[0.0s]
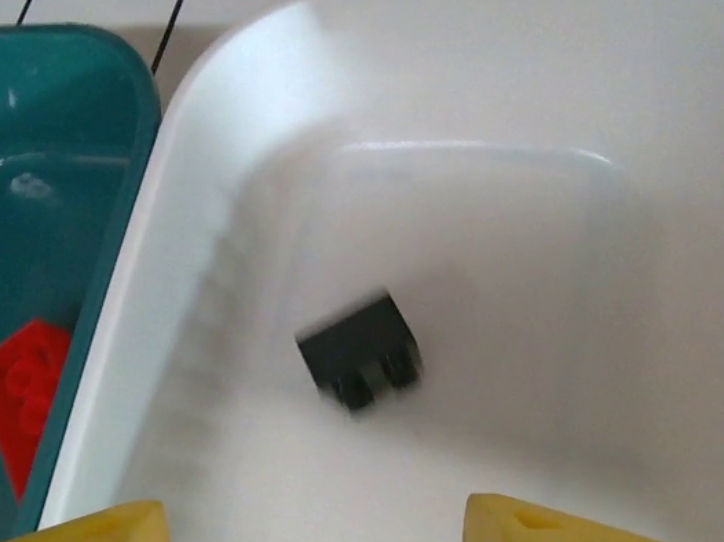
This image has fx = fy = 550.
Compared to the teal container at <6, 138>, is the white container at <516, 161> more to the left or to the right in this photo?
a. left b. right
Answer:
b. right
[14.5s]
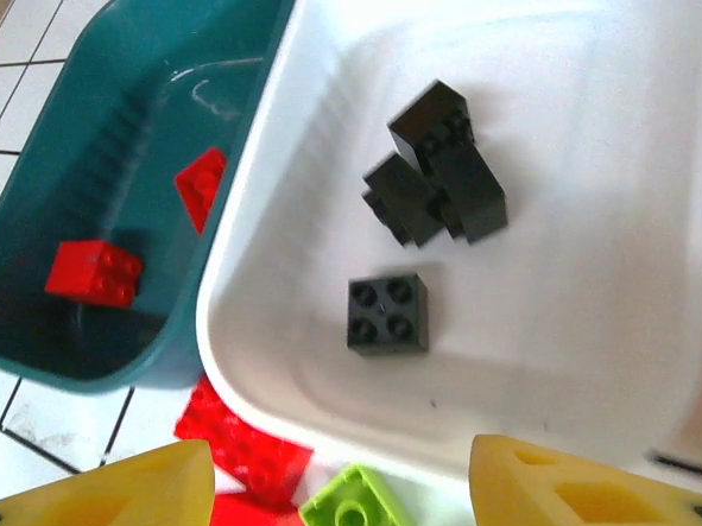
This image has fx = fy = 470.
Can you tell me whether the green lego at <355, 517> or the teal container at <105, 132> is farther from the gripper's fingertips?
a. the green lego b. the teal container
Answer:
b. the teal container
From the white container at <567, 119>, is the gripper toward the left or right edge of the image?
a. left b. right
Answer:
a. left
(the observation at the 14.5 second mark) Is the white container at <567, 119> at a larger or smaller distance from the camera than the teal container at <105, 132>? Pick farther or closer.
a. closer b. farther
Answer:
a. closer
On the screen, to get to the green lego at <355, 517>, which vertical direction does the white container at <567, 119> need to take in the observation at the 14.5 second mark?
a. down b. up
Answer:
a. down
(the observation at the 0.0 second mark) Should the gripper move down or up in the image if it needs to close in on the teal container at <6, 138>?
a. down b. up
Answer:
b. up
